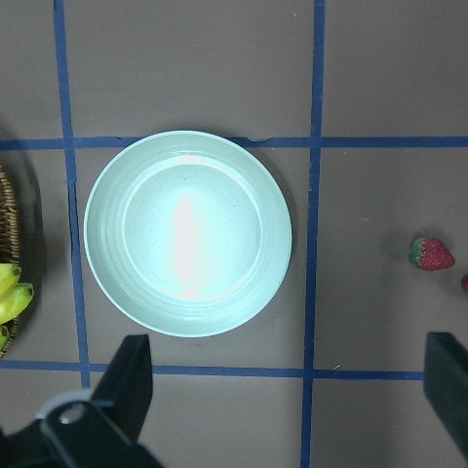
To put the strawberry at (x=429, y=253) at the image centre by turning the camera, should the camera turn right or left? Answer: Right
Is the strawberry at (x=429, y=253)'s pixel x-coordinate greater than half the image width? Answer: Yes
